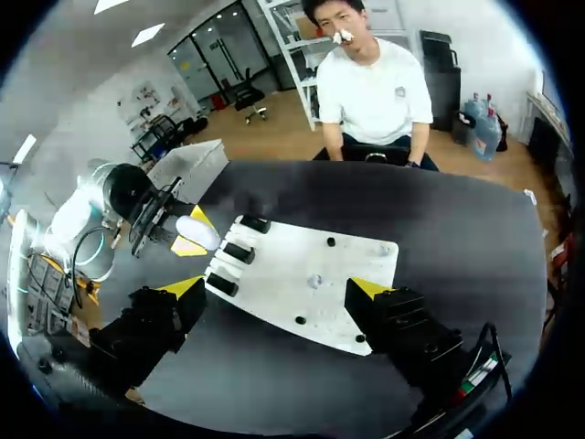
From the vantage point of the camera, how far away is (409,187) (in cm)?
29.1

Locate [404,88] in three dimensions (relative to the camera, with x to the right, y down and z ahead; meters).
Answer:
(0.477, -0.487, 0.522)

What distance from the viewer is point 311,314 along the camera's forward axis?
0.742ft

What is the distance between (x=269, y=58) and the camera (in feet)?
9.294

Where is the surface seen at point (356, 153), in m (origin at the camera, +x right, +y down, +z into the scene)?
(0.304, -0.243, 0.717)

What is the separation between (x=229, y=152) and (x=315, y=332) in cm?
240.3

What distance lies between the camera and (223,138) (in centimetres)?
271.3

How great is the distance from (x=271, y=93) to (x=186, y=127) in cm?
187.3

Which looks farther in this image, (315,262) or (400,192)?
(400,192)

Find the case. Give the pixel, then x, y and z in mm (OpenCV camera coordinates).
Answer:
(196,234), at (-93, 24, 198)

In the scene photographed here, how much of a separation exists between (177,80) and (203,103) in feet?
3.178

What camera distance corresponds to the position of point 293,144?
1.904 meters

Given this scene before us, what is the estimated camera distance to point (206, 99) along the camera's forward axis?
150.78 inches

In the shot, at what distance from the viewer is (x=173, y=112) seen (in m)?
3.386

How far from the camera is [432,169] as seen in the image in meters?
0.588

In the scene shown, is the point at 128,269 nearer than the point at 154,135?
Yes

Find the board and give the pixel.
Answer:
(310, 275)

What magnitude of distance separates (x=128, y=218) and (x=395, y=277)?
0.370 metres

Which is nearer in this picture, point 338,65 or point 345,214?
point 345,214
